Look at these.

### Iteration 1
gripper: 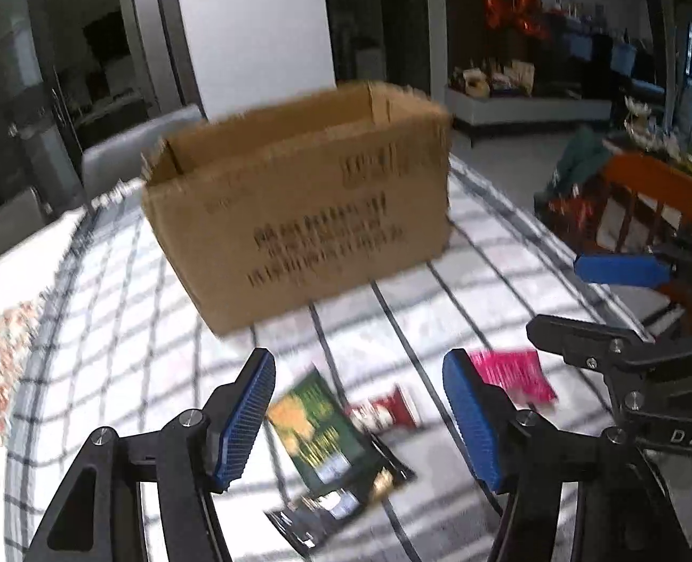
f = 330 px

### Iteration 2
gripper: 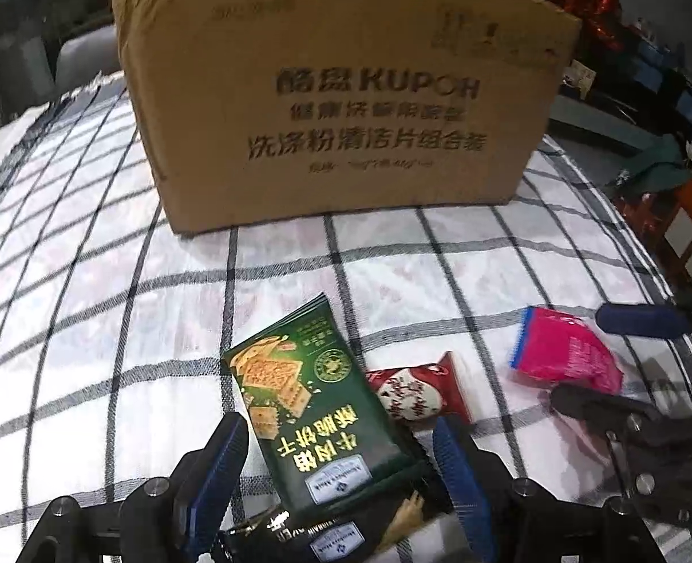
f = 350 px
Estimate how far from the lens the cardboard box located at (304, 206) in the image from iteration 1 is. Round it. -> Roughly 22 centimeters from the viewpoint.
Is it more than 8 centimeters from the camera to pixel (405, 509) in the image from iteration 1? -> yep
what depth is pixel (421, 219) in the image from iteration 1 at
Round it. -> About 27 centimeters.
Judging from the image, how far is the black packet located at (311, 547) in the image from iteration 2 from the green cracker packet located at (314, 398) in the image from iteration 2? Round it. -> 6 centimeters
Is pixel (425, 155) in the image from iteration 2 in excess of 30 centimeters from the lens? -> nope
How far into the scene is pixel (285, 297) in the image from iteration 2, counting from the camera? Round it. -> It's roughly 18 centimeters from the lens.
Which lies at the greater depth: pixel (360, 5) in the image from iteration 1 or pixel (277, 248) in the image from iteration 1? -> Looks like pixel (360, 5) in the image from iteration 1.
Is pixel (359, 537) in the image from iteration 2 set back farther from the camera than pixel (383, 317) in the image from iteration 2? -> nope
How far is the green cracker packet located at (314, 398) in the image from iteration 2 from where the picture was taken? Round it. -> Roughly 12 centimeters.
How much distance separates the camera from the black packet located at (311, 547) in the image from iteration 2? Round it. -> Maybe 10 centimeters.
